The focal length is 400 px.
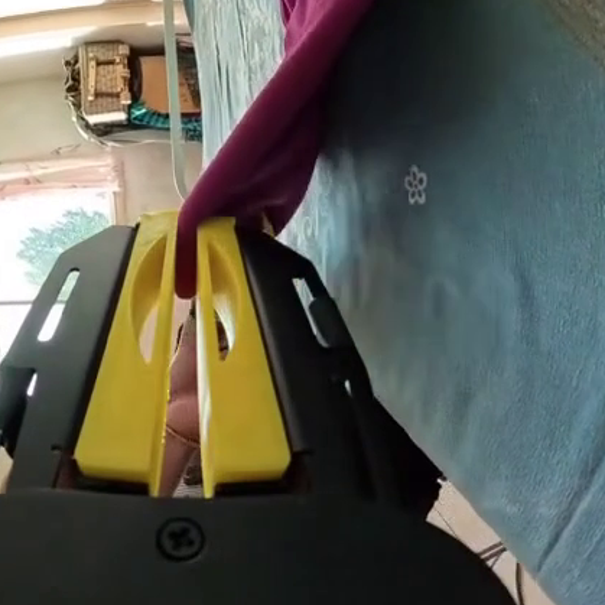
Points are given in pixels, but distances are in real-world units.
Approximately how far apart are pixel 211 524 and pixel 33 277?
406.0cm

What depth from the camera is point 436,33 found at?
0.188m

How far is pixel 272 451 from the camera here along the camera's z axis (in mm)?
69

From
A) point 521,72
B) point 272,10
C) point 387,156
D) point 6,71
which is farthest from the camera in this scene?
point 6,71

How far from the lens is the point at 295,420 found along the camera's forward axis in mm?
73

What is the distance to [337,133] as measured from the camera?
324mm

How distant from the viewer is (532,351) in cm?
17.4

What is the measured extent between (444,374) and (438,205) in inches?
3.75

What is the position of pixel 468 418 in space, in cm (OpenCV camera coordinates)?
(9.2, 6.4, 21.7)

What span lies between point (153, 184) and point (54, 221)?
3.396 ft

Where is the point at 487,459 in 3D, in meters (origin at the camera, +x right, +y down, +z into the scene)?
(0.099, 0.082, 0.201)

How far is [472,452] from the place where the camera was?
8.34 inches

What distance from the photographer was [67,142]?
269.3cm

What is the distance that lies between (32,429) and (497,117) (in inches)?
8.12

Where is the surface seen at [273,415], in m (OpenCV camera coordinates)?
(-0.005, 0.021, 0.074)

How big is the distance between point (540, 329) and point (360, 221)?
0.569 ft

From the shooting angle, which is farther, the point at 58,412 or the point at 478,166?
the point at 478,166

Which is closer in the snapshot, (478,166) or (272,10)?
(478,166)

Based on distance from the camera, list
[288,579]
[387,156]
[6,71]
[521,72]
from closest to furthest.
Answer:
[288,579]
[521,72]
[387,156]
[6,71]

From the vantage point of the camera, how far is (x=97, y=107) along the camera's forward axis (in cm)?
207.1

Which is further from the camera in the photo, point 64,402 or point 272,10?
point 272,10

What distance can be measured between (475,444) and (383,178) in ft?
0.575

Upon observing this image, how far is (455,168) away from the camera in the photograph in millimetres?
205
